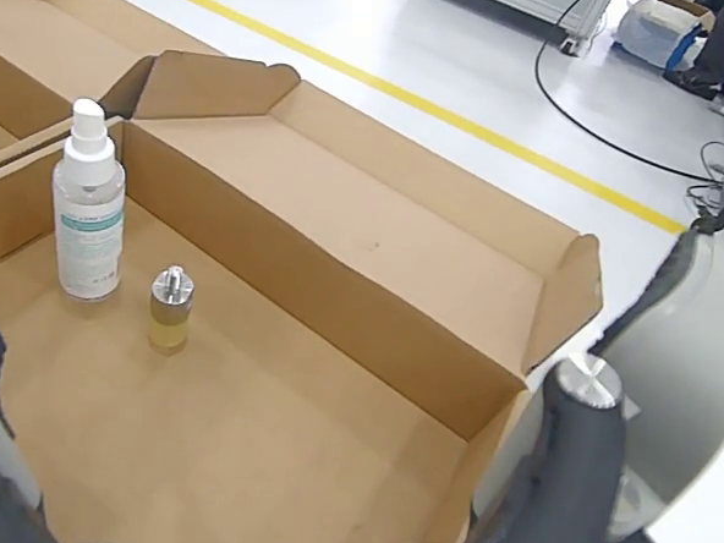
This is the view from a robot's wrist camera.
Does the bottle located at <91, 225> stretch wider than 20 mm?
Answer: Yes
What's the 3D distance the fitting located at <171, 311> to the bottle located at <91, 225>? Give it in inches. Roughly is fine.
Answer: roughly 3 in
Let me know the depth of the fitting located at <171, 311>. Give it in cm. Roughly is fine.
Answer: Maybe 35 cm.
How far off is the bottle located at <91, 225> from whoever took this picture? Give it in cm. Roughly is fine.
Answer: The bottle located at <91, 225> sits about 35 cm away.
